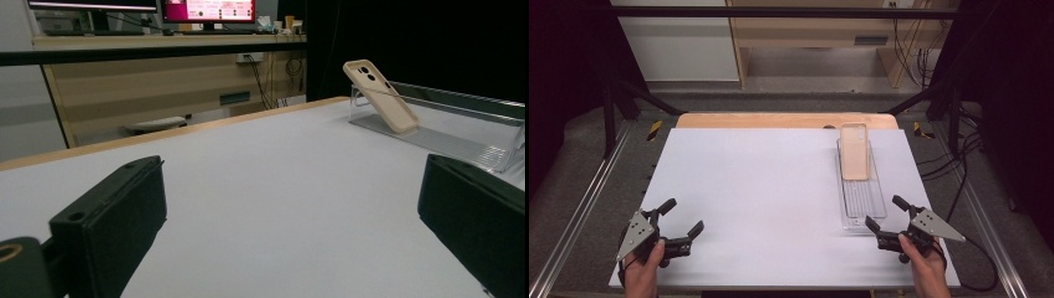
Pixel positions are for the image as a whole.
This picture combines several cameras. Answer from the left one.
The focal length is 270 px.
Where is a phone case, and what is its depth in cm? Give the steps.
Position in the image: (379, 94)
Edges: (353, 61), (411, 130)
Size in the image = √((411 − 353)² + (130 − 61)²) = 90 px
True size ≈ 17.3 cm
Depth = focal length × true size / size in the image = 270 × 17.3 / 90 = 51.9 cm
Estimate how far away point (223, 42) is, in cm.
146.6
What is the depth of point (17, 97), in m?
1.087
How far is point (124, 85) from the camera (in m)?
1.319
